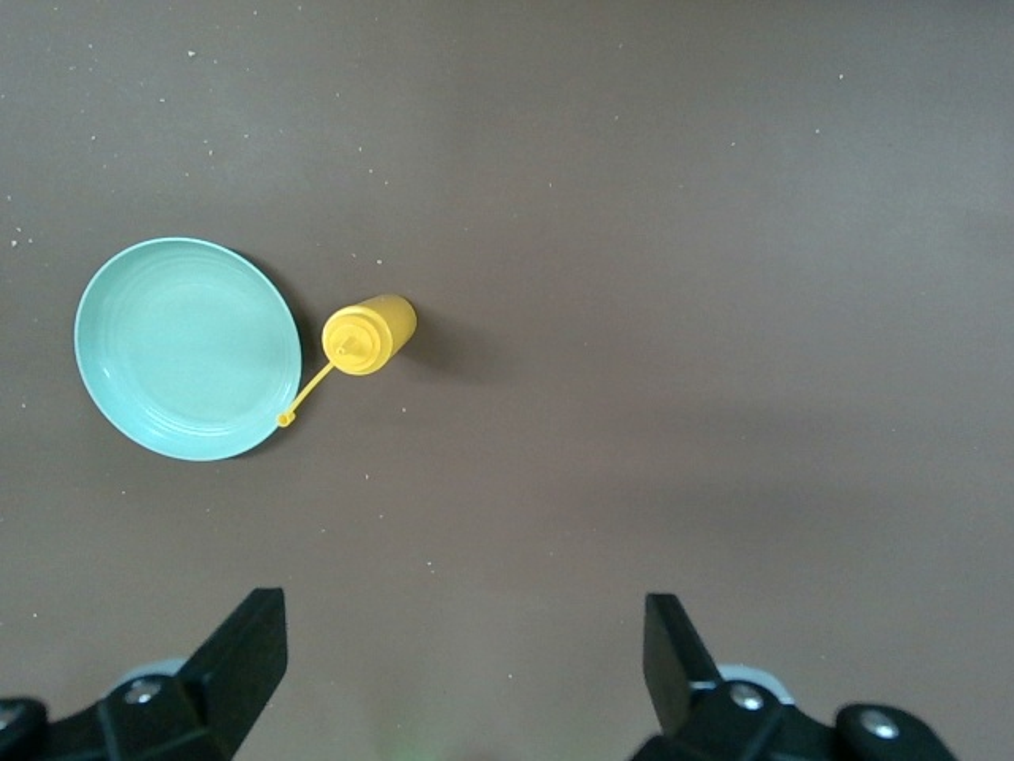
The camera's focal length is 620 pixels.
Looking at the plate near (184, 332), how wide is it (millimeters)? Roughly is fine. Just the number. Answer: 196
